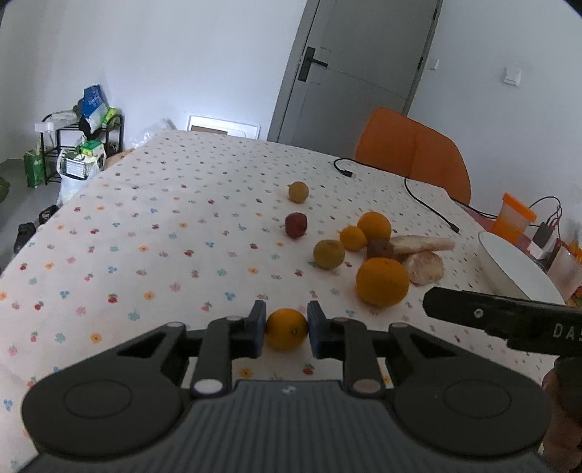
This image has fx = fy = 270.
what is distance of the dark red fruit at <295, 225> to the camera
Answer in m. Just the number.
0.249
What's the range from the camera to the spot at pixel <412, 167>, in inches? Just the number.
31.3
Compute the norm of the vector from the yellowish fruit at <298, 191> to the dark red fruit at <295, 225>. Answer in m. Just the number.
0.079
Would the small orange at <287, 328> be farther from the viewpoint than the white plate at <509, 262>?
No.
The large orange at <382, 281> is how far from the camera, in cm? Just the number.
19.0
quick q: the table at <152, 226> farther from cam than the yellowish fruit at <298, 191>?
No.
